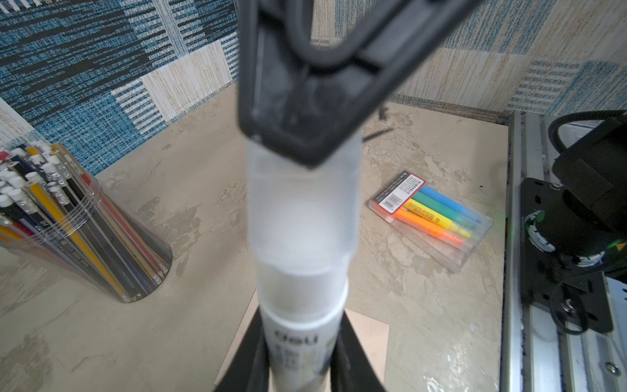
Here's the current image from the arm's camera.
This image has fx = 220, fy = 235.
Q: the depth at the surface at (158, 25), in centimetres? Leave out the unit.
A: 51.6
Q: the depth at the surface at (47, 174), in centimetres? Leave out the unit.
A: 18.0
Q: the depth at the surface at (208, 251), in centimetres? Leave out the unit.
A: 32.6
Q: the depth at the surface at (190, 346), in centimetres? Leave out the unit.
A: 25.1
Q: the depth at the surface at (555, 253), in centimetres? Leave out the unit.
A: 26.4
Q: the depth at the surface at (76, 340), in centimetres? Leave out the unit.
A: 26.6
